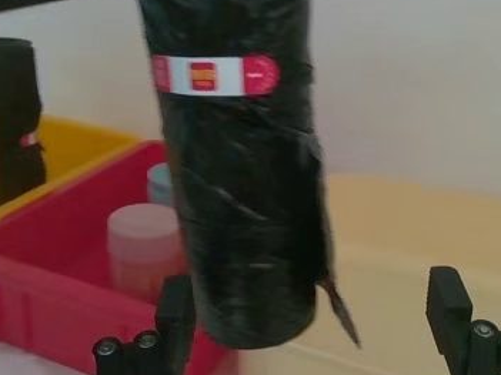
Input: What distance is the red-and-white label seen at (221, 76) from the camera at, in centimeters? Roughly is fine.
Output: 14
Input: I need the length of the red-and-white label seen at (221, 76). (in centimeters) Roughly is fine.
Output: 3
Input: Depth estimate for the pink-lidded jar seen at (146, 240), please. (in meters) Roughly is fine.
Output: 0.37
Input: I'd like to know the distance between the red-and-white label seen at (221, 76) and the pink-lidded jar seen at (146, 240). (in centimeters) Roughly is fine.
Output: 25
